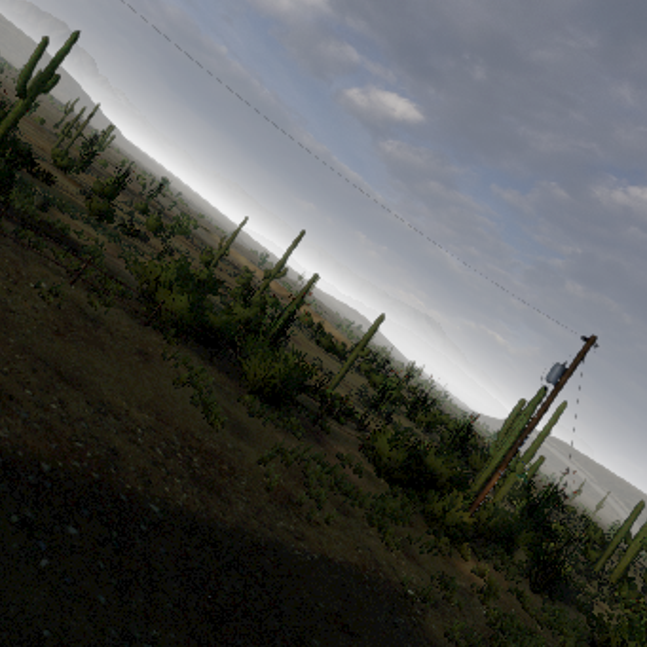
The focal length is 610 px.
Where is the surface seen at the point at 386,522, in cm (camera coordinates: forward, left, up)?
(1681, -148, -494)

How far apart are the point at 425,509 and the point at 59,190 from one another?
3267 centimetres

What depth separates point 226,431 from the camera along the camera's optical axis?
14.9m

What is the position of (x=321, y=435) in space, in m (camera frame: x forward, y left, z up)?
(21.75, 0.20, -3.67)

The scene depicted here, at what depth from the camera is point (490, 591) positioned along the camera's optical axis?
18516 millimetres

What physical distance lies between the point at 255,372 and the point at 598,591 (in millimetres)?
29669

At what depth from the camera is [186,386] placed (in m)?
15.4

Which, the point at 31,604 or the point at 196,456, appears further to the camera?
the point at 196,456

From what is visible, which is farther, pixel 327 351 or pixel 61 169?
pixel 327 351

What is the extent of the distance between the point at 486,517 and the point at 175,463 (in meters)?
16.6

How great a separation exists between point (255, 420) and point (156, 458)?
679cm

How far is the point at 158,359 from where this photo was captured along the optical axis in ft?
51.2

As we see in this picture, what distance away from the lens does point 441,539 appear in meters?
19.5

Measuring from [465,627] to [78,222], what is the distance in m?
26.0

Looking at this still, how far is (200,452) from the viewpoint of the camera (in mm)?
12491

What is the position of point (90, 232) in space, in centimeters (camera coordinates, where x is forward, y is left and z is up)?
(3119, 1259, 489)

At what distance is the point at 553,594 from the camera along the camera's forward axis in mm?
25138

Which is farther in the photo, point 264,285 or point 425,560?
point 264,285

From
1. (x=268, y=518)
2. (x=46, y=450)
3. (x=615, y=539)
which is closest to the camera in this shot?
(x=46, y=450)

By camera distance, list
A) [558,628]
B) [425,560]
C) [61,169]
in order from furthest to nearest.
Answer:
[61,169], [558,628], [425,560]

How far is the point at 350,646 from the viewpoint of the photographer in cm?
1003

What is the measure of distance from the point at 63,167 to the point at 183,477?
51.8 m

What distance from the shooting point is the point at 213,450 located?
13115 millimetres
